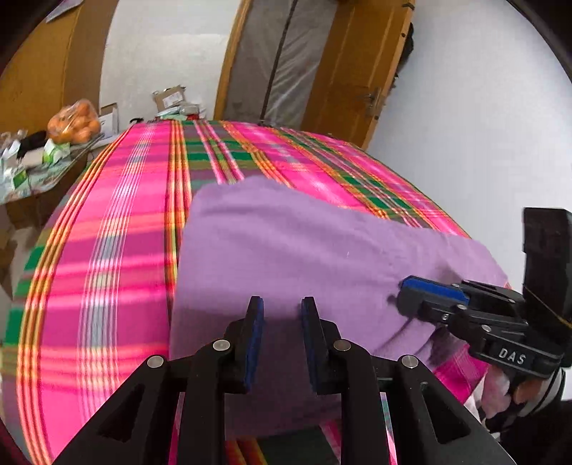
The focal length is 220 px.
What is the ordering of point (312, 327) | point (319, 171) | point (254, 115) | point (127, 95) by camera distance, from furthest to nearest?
point (254, 115) > point (127, 95) > point (319, 171) > point (312, 327)

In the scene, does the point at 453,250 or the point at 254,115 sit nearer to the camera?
the point at 453,250

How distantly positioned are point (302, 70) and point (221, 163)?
1.919m

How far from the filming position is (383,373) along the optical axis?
6.5cm

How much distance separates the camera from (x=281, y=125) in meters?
1.884

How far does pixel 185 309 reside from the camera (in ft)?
0.369

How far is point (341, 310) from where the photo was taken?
0.459ft

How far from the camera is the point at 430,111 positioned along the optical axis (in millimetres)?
856

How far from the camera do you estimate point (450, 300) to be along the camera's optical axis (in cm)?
11.7

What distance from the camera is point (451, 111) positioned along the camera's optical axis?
73.2 cm

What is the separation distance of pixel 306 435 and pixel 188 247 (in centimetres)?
13.9

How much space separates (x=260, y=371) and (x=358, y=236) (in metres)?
0.143

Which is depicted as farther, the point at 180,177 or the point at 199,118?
the point at 199,118

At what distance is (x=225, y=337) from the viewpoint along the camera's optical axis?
0.086 meters

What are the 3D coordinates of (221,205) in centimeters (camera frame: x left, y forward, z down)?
(5.2, 17.8, -3.4)

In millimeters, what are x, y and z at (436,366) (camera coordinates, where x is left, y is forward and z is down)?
(-127, 131, 101)

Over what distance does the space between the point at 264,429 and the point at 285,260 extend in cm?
10.8

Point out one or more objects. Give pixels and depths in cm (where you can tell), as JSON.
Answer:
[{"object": "purple garment", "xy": [286, 250], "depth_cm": 15.9}, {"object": "white wall", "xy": [465, 143]}]
